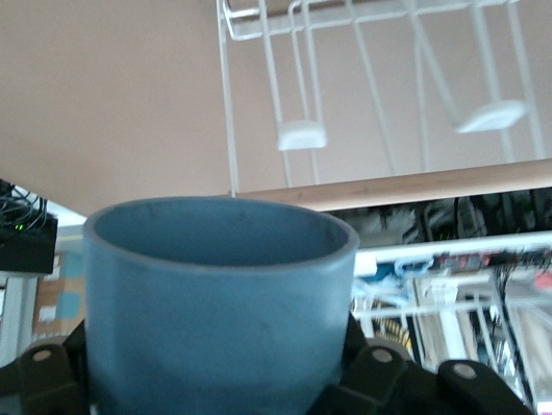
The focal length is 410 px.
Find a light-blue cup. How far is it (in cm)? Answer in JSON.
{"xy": [219, 295], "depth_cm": 8.6}
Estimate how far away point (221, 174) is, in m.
0.657
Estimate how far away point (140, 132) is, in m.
0.498
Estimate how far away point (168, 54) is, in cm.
35.8
